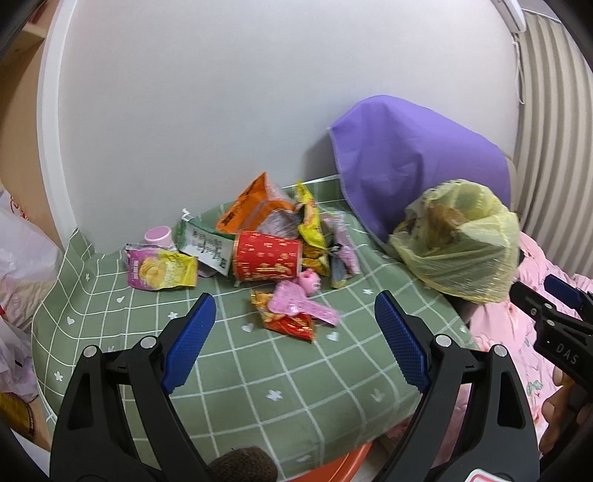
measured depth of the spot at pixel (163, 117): 30.5 cm.
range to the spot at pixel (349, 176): 42.5 cm.
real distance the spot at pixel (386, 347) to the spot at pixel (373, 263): 14.4 cm.
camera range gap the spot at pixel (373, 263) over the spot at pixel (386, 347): 10.7 cm.
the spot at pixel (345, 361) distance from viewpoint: 23.0 cm.
